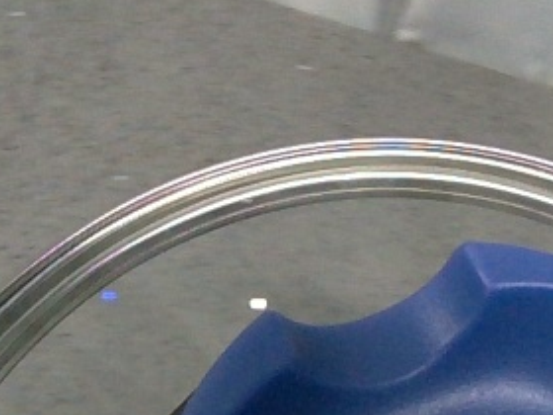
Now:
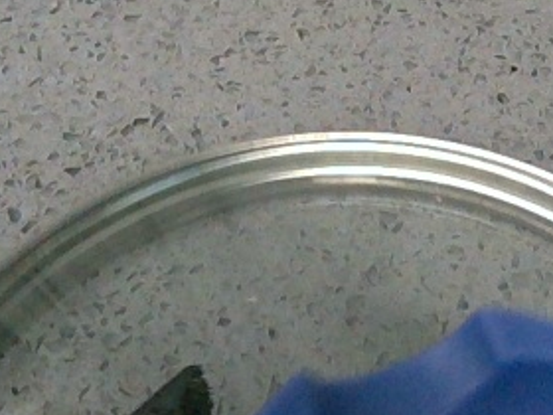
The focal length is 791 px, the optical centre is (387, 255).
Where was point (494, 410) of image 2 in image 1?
moved
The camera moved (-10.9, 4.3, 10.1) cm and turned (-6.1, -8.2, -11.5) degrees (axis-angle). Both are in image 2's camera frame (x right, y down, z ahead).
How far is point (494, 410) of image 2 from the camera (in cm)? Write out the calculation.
Same point in image 1: it moved, so can't triangulate
Estimated depth: about 8.5 cm
